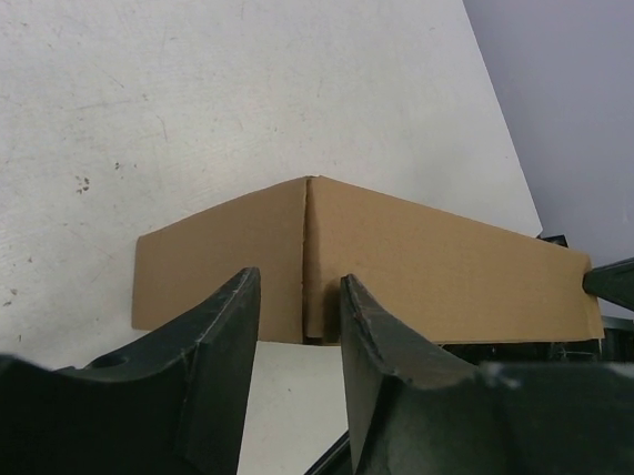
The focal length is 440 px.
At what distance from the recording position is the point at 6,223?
24.7cm

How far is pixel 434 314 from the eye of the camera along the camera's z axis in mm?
187

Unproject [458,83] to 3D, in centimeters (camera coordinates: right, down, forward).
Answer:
(20.1, -21.9, 61.9)

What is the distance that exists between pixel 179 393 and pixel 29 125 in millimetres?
264

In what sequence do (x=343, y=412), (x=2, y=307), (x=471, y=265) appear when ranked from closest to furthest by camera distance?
(x=471, y=265)
(x=2, y=307)
(x=343, y=412)

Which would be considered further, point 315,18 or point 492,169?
point 492,169

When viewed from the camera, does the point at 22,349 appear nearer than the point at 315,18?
Yes

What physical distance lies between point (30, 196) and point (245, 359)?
205 millimetres

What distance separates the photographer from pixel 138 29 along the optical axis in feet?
1.047

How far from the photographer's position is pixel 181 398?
72 millimetres

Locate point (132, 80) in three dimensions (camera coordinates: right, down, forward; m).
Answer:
(-0.133, -0.113, 0.310)

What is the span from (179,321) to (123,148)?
23.9 cm

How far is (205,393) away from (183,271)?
0.489 feet

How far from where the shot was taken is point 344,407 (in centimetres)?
38.8

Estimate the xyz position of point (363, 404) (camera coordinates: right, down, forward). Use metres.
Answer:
(0.009, 0.032, 0.085)

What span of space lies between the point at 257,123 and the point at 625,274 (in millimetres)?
296

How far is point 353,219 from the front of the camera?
165 millimetres

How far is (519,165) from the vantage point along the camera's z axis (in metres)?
0.708

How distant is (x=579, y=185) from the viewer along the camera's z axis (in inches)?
28.30

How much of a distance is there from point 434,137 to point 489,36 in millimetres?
307

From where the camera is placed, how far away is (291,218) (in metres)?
0.160

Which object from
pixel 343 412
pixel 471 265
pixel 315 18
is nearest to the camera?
pixel 471 265

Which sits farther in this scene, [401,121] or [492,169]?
[492,169]
